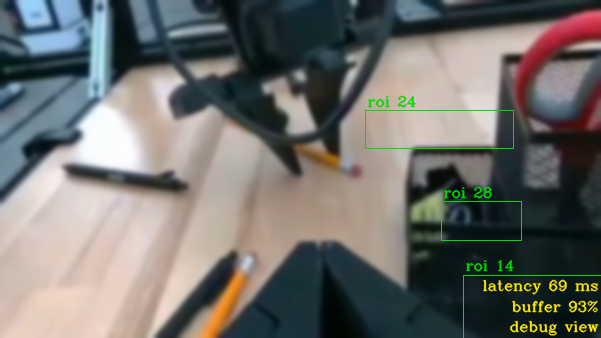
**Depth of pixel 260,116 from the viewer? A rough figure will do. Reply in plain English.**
Somewhere near 39 cm.

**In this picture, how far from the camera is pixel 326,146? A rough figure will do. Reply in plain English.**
Around 42 cm.

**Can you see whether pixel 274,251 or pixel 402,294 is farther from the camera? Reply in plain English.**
The farther one is pixel 274,251.

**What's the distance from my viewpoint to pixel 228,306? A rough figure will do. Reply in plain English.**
Pixel 228,306 sits about 28 cm away.

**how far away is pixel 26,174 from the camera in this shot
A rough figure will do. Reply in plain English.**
It's roughly 45 cm from the lens.

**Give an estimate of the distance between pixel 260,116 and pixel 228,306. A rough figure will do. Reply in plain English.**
It comes to 17 cm.

